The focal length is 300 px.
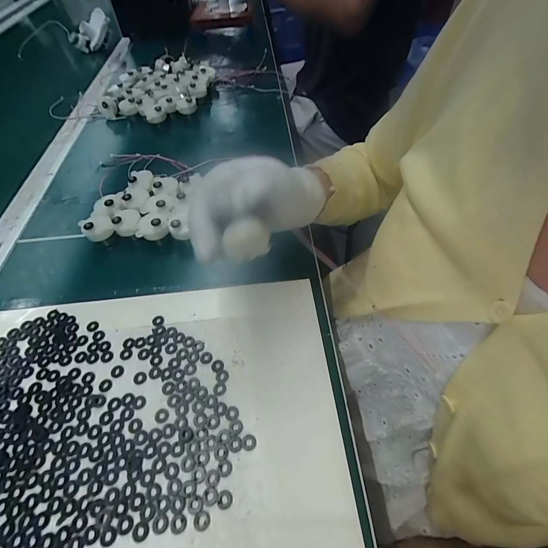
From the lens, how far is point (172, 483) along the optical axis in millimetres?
211

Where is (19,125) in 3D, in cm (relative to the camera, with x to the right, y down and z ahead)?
(-69.7, -40.5, 83.0)

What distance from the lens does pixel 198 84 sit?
1.769 ft

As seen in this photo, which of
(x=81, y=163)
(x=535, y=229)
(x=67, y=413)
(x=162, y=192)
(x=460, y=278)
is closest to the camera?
(x=535, y=229)

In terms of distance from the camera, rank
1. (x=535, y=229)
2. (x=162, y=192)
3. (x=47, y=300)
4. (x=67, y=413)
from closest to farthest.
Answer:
(x=535, y=229)
(x=67, y=413)
(x=47, y=300)
(x=162, y=192)

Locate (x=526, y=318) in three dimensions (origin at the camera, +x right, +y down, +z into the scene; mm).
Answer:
(142, 25, 171)

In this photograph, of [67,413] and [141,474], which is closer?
[141,474]

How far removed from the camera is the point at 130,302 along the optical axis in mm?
304

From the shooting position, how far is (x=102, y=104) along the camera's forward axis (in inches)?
19.83

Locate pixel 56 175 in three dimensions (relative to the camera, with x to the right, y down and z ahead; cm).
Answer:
(-31.7, -14.4, 44.2)

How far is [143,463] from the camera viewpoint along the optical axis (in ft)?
0.72

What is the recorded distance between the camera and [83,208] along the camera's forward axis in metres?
0.39

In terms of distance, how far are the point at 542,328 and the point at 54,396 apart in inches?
13.59

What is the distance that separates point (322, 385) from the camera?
9.70 inches

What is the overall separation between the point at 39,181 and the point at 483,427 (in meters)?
0.56

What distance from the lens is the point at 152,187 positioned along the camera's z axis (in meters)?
0.37

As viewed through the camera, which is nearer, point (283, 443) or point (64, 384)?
point (283, 443)

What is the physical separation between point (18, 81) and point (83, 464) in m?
0.93

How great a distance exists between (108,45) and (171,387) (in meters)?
0.86

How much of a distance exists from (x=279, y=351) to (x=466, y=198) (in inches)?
7.05

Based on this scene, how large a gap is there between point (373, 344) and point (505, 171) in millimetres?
165

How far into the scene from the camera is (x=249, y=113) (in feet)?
1.75

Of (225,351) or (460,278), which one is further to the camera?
(225,351)
